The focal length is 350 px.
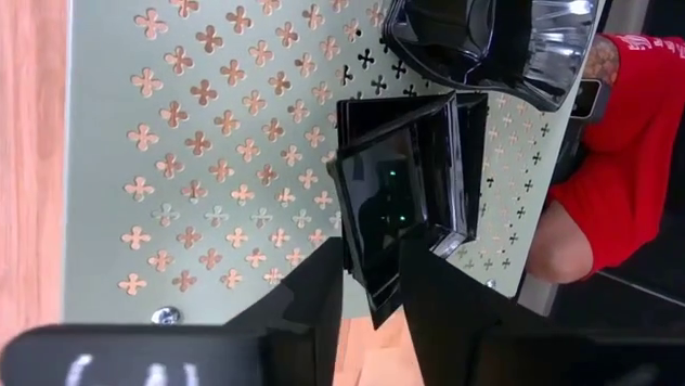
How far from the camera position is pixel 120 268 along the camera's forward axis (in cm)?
10.9

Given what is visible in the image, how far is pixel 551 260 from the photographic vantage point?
810 millimetres

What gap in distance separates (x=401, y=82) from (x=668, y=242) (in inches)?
70.69

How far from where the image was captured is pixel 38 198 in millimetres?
222

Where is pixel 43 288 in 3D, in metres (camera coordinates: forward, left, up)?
(0.235, 0.200, -0.064)

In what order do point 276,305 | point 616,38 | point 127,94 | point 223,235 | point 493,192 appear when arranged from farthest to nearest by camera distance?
point 616,38
point 493,192
point 223,235
point 127,94
point 276,305

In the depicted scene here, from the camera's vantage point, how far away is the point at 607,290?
63.63 inches

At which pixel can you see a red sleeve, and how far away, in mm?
(632, 161), 798 mm

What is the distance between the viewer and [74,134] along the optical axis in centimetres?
9.7

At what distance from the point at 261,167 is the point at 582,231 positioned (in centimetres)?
90.8

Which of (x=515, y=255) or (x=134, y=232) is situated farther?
(x=515, y=255)

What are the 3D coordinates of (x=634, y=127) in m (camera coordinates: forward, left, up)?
(0.789, -0.668, 0.150)

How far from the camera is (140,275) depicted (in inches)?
4.42

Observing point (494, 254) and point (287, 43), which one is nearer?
point (287, 43)

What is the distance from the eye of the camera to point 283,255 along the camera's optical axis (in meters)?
0.136

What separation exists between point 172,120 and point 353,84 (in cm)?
6.4

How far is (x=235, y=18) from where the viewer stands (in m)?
0.110

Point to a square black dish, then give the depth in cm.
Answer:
(392, 198), 13.4 cm
